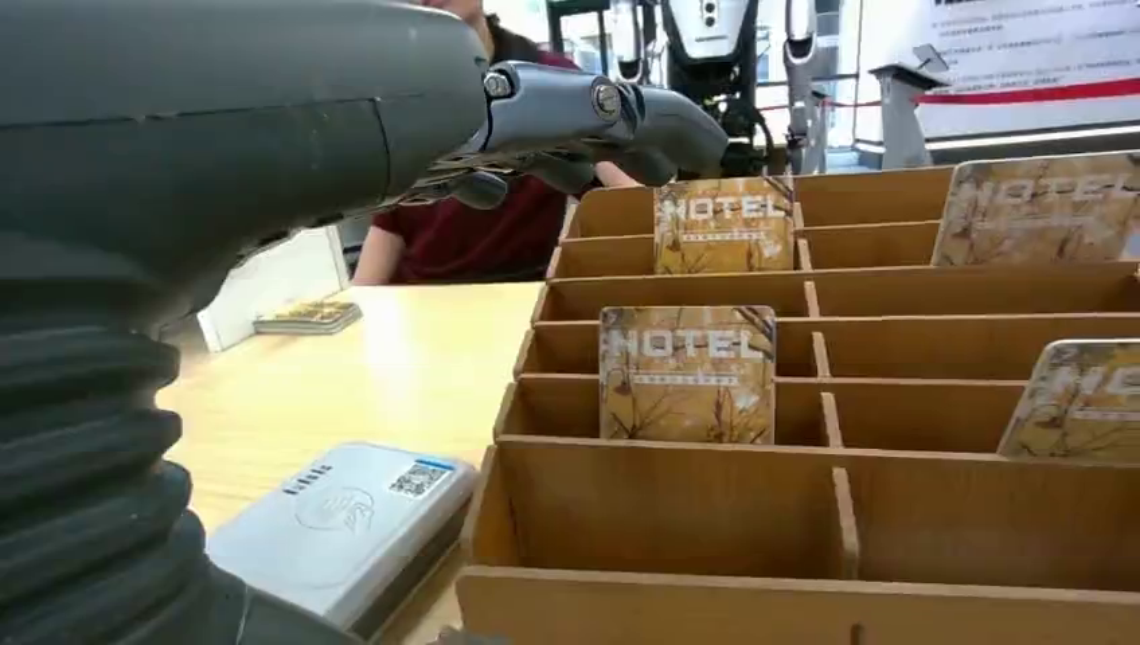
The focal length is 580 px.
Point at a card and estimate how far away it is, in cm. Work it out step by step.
Position in the image: (686, 363)
Edges: (600, 374), (773, 374)
Size in the image = 773 - 600 = 173 px
Physical size ~ 5.3 cm
Distance = focal length * physical size / size in the image = 580 * 5.3 / 173 = 17.8 cm
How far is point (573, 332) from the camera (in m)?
0.209
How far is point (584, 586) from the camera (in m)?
0.136
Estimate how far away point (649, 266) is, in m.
0.243
